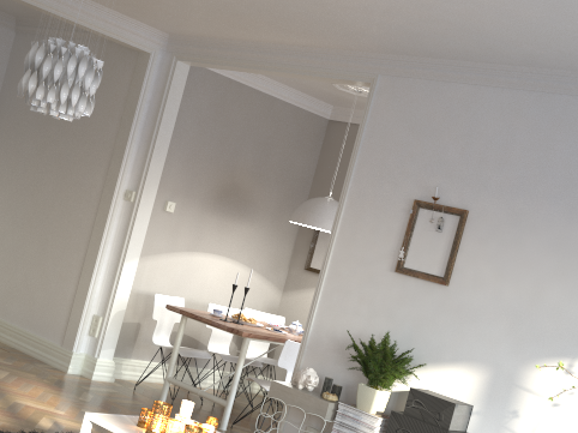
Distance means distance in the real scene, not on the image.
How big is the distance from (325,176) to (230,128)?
4.02 feet

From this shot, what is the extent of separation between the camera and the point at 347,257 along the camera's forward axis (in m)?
6.95

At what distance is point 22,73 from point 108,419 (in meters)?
5.65

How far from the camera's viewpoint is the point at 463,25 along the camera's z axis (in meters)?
5.69

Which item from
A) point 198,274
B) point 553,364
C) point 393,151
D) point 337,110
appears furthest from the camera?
point 337,110

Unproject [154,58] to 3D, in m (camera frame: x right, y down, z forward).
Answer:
(-1.07, -1.25, 8.41)

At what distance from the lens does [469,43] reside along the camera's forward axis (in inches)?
239

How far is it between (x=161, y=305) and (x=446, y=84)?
311 cm

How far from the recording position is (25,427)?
613 centimetres

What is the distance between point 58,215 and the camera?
8807 mm

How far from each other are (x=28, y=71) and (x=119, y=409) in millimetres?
3353

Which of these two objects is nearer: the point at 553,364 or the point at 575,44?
the point at 575,44

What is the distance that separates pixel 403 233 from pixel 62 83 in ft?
8.80

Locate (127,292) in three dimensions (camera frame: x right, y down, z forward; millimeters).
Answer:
(-1292, 605, 8442)

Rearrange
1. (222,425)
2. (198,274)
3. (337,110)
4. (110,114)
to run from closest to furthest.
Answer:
(222,425) → (110,114) → (198,274) → (337,110)

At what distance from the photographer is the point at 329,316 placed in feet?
22.8

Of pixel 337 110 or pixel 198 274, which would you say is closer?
pixel 198 274

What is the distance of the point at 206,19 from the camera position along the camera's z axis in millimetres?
7368

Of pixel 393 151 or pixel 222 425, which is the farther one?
pixel 222 425

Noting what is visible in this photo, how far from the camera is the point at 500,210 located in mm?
6294

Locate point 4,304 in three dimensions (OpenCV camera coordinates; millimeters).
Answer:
(-2462, 756, 9063)

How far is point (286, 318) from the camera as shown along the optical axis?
997 centimetres

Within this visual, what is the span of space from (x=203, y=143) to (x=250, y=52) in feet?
4.46
